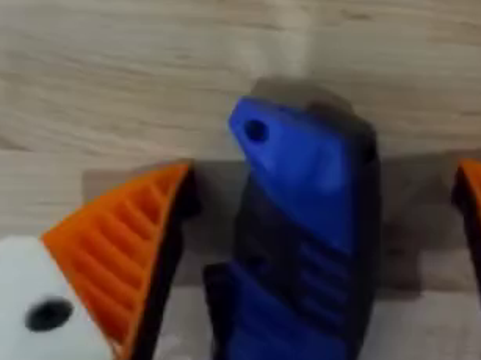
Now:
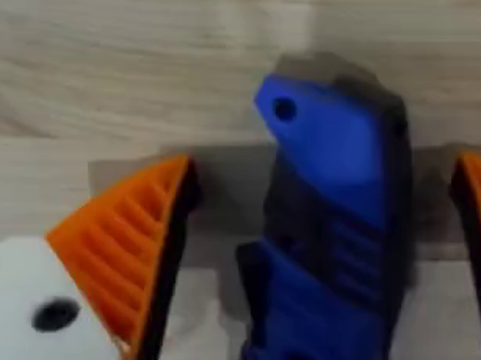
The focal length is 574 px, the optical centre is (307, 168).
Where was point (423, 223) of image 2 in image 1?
[389, 251]
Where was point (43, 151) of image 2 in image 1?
[15, 162]
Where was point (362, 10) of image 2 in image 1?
[338, 39]
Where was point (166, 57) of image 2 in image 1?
[144, 75]
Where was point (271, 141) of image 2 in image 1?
[245, 161]
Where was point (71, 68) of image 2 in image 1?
[49, 81]
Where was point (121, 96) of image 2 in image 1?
[97, 111]
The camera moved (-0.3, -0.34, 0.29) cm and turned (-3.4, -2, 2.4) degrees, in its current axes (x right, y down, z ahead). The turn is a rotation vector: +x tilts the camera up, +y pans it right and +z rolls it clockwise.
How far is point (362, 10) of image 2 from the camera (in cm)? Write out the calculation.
Same point in image 1: (338, 39)
Lens distortion: small
Corrected for the turn = (338, 39) rotated by (3.4, 2, -2.4) degrees = (353, 1)
Parallax in x = 353 − 362 = -9 px, too small to triangulate
Estimated depth ≈ 17.9 cm
